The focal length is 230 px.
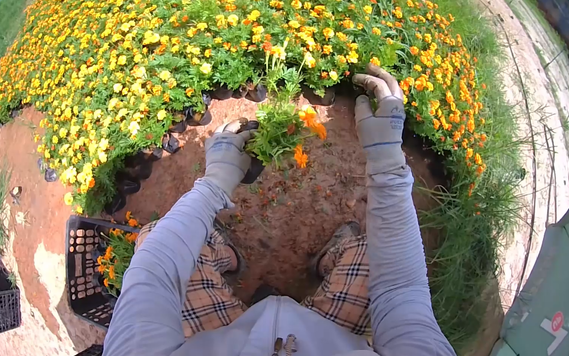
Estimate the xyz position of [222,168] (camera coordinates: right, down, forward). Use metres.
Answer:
(-0.102, -0.016, 0.377)

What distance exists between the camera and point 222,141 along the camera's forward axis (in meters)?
0.40

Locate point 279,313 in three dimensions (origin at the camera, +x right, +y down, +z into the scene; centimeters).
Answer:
(-0.4, 19.8, 30.1)

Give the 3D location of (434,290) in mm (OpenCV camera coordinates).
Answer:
(647, 464, 752)

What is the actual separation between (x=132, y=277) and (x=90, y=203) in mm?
574

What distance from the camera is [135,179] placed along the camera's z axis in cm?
79.5

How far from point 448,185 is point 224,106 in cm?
101.8

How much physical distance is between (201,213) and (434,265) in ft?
3.31

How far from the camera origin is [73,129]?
585 millimetres

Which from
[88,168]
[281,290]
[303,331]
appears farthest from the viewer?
[281,290]

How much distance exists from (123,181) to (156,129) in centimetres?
28.9

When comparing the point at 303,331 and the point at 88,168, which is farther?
the point at 88,168

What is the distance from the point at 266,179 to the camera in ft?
2.80

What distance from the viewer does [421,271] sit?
0.955 feet

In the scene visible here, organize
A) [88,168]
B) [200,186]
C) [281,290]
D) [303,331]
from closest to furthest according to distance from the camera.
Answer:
[303,331] < [200,186] < [88,168] < [281,290]

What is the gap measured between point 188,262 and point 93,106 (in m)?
0.78

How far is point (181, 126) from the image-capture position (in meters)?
0.85

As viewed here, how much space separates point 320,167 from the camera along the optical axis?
88.0 cm

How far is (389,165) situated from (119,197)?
0.93 metres

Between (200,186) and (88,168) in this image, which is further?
(88,168)

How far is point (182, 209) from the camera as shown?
33.1cm

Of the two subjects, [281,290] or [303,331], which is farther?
[281,290]

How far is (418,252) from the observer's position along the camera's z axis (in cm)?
29.5
